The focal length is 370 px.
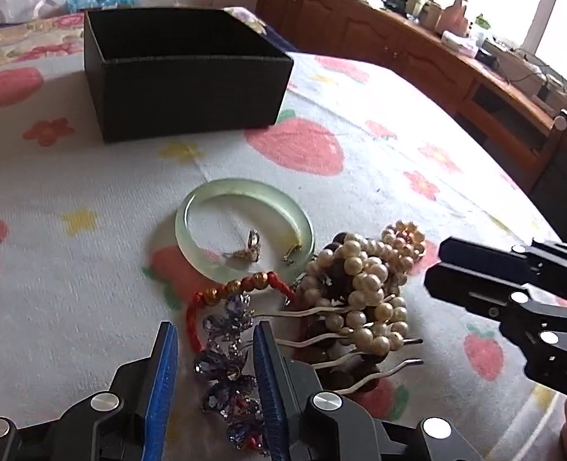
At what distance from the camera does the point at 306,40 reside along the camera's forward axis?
180.9 centimetres

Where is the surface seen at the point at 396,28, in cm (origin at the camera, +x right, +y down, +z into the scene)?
(51.8, -85.3, 134.7)

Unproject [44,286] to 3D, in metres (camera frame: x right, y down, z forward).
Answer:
(-0.102, 0.024, 0.131)

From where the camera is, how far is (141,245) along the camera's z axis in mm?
164

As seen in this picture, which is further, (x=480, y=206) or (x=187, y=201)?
(x=480, y=206)

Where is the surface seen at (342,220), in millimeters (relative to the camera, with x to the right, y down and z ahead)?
(36, -6, 220)

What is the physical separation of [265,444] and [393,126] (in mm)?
314

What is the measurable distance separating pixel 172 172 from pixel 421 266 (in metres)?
0.161

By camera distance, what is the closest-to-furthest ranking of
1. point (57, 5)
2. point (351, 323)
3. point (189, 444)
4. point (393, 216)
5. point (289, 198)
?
point (189, 444) < point (351, 323) < point (289, 198) < point (393, 216) < point (57, 5)

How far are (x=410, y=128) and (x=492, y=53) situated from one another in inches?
57.15

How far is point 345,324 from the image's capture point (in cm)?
14.3

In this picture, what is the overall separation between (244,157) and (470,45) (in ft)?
4.760

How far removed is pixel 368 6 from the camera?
4.638 feet

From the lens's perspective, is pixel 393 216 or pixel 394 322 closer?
pixel 394 322

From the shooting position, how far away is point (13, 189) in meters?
0.159

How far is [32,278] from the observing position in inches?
5.17

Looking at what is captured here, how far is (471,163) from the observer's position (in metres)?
0.355

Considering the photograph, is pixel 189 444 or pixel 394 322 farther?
pixel 394 322

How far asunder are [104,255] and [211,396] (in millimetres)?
81

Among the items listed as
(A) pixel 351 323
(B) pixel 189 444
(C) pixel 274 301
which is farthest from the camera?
(C) pixel 274 301

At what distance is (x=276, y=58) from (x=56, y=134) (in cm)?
15.4

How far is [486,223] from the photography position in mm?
280

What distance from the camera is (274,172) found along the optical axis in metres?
0.231
